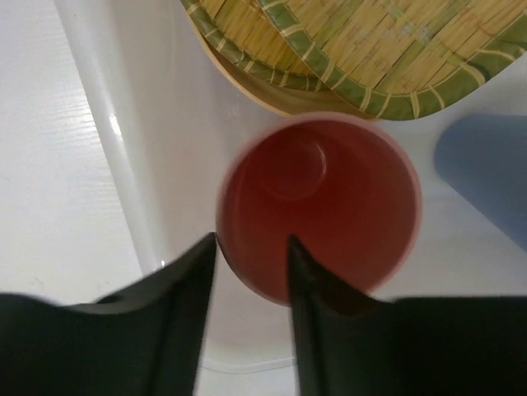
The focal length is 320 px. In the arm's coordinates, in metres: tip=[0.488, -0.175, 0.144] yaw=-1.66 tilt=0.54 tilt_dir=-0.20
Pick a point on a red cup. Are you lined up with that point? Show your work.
Red cup: at (320, 198)
Where the gripper would land: (247, 170)
Error right in the picture ~ 0.049 m
Error up in the picture ~ -0.006 m
Picture right, in the arm's axes = (cos(yaw), sin(yaw)) = (cos(-1.66), sin(-1.66)) = (-0.089, -0.996)
Picture up, in the arm's axes = (-sin(yaw), cos(yaw)) = (0.996, -0.089)
Move = error right * picture right + error up * picture up = 0.049 * (-0.089, -0.996) + (-0.006) * (0.996, -0.089) = (-0.010, -0.048) m
Goal = tip + move = (0.488, -0.175) + (-0.010, -0.048) = (0.478, -0.223) m
Length of the move = sqrt((-0.010)**2 + (-0.048)**2) = 0.049 m
Lined up (within 0.02 m)? 0.049 >= 0.02, so no
